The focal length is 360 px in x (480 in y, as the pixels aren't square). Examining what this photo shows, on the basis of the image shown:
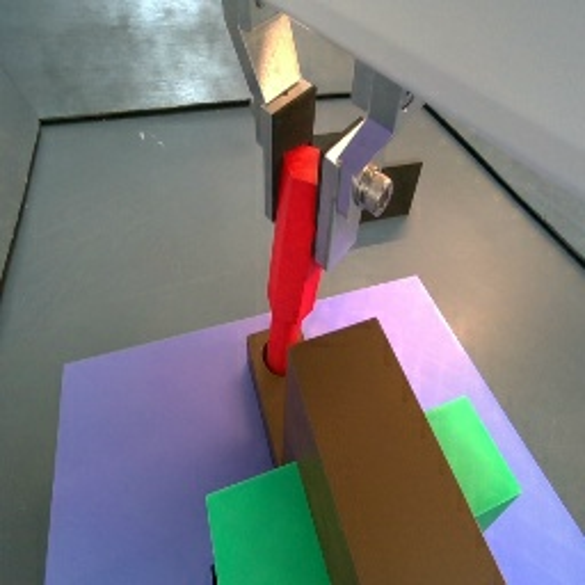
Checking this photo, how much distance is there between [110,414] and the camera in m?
0.181

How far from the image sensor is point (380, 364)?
0.111m

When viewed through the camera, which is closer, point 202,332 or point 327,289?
point 202,332

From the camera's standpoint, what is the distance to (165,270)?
32.0 cm

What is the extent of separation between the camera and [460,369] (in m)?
0.214

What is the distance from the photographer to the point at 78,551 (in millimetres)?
147

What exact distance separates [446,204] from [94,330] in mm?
374

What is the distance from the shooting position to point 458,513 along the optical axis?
0.089 meters

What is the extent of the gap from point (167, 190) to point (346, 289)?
0.209 meters

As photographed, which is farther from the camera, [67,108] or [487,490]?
[67,108]

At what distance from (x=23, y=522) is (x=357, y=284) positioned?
0.883 feet

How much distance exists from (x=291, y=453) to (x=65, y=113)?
0.479 meters

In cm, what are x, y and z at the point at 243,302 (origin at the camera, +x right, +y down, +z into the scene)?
(-3.6, 0.5, 30.5)

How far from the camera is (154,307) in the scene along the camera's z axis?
295 mm

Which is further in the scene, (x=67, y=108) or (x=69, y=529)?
(x=67, y=108)

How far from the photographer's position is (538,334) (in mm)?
307

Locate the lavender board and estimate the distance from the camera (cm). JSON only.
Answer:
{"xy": [138, 435], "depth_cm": 17.6}

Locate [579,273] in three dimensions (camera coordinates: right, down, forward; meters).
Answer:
(0.297, -0.017, 0.359)
